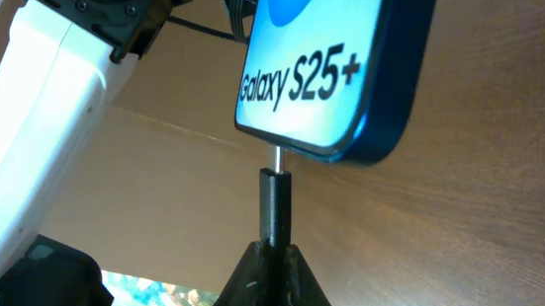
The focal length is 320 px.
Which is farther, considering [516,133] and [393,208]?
[393,208]

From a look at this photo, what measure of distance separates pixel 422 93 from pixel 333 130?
1.339 feet

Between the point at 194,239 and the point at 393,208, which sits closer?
the point at 393,208

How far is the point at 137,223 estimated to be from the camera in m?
0.83

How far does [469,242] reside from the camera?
0.934 ft

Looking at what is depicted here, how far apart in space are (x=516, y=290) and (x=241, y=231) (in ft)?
2.35

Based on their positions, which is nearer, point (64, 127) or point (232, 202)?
point (64, 127)

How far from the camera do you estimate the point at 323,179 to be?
0.61 m

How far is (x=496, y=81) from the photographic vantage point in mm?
302

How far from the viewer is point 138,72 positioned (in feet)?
2.61

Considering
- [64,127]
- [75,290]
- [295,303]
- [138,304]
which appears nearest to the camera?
[295,303]

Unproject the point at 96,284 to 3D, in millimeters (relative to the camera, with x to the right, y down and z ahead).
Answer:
(-150, 113, 280)

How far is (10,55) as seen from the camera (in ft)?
0.61

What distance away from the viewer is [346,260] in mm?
464

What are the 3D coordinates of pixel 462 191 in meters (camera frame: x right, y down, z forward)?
(0.184, 0.037, 0.306)

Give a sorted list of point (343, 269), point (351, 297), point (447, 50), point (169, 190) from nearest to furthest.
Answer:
1. point (447, 50)
2. point (351, 297)
3. point (343, 269)
4. point (169, 190)

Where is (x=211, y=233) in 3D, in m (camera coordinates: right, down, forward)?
(-0.164, 0.215, 0.872)

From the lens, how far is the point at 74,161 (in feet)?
0.73

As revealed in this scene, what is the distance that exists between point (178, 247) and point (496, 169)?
76.7cm

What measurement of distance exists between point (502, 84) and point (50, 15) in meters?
0.36

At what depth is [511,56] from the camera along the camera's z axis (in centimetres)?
29.3

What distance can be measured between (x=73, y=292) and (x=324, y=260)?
14.39 inches

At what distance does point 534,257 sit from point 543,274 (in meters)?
0.01
